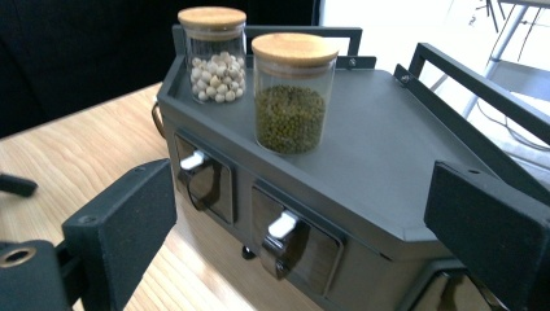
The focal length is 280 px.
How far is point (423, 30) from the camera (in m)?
1.466
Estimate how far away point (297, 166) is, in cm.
23.4
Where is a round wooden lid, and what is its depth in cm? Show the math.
Pixel: (300, 49)
Opposite edges: (251, 44), (337, 54)
Span in pixels = sqrt((337 - 251)**2 + (54 - 44)**2) = 87 px
True span ~ 6.2 cm
Distance = focal length * true span / span in pixels = 280 * 6.2 / 87 = 20.0 cm
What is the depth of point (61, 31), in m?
1.017
